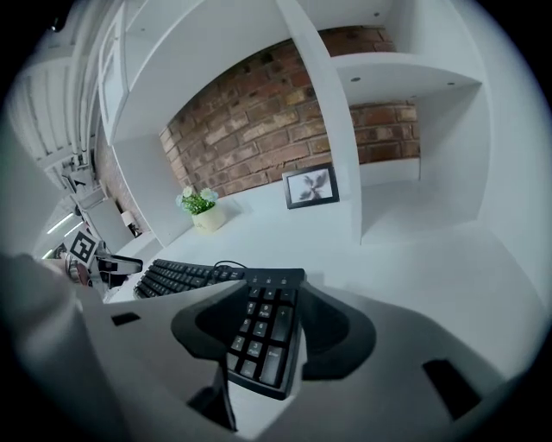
the spot at (291, 273) or the spot at (186, 244) in front: The spot at (291, 273).
the spot at (277, 165) or the spot at (288, 137) in front: The spot at (288, 137).
the spot at (257, 224) range from camera: 38.8 cm.
sensor-to-spot at (214, 295) distance: 6.2 cm.
distance the spot at (288, 137) to the spot at (257, 224): 31.0 cm.
the spot at (323, 109) depth (from camera): 24.8 cm.
dist the spot at (291, 273) to the spot at (323, 109): 35.6 cm.
